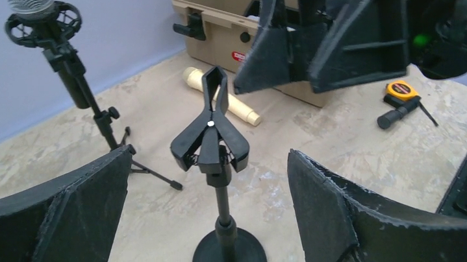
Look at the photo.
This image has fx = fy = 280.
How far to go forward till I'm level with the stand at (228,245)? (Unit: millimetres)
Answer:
~18 mm
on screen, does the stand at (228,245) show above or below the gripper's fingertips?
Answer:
below
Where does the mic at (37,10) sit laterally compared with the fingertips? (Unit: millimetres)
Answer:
left by 227 mm
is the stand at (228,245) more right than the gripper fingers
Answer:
yes
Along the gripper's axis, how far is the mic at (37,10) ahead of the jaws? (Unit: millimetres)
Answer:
~243 mm
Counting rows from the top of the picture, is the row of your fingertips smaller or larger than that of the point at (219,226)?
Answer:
smaller
